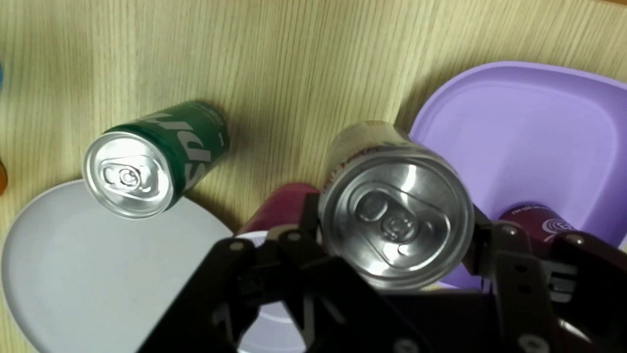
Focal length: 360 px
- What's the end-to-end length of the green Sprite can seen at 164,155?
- Approx. 104 millimeters
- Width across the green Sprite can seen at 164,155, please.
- Approx. 56 millimeters
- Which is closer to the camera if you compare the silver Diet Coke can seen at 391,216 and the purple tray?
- The silver Diet Coke can
